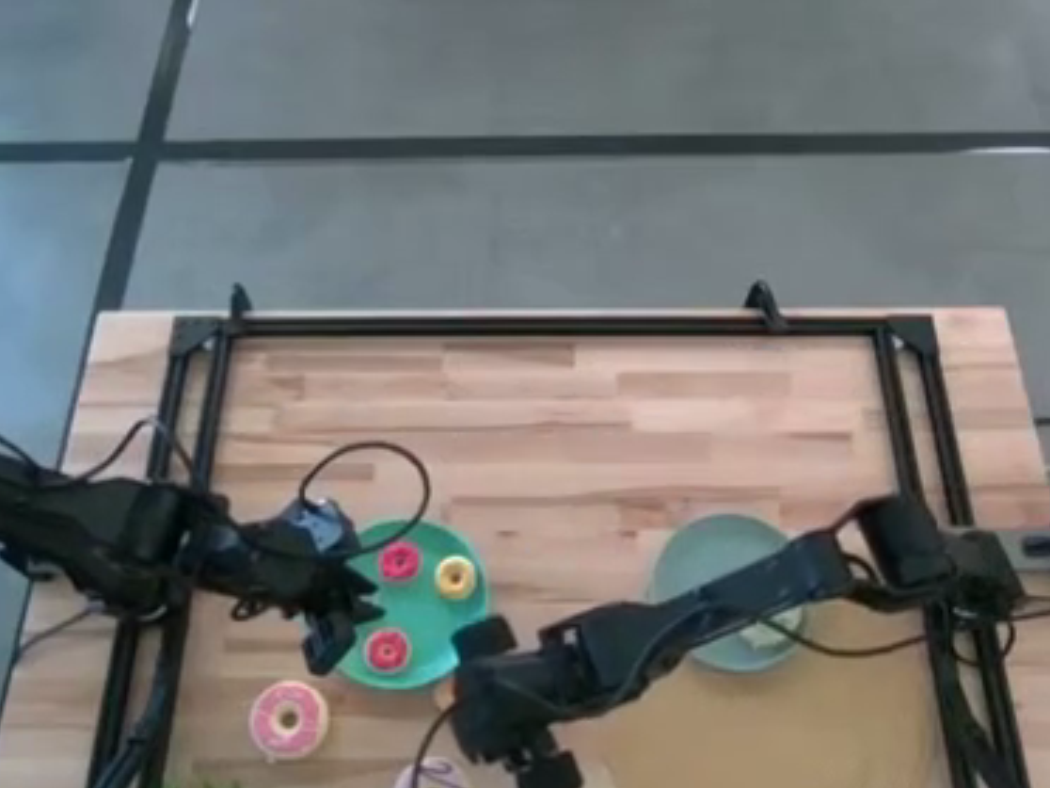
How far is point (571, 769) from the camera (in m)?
0.86
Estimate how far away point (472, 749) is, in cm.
80.4
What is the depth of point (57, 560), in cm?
86.6
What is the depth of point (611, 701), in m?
0.74
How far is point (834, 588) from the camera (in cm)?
67.3
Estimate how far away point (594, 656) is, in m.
0.74
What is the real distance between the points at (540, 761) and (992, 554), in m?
0.49
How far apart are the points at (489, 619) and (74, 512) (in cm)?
38.7
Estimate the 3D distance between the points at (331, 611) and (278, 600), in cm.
5.2
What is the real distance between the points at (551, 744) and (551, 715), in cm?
8.0
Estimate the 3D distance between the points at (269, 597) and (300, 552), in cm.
9.4
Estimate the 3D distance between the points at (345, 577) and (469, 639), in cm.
14.1
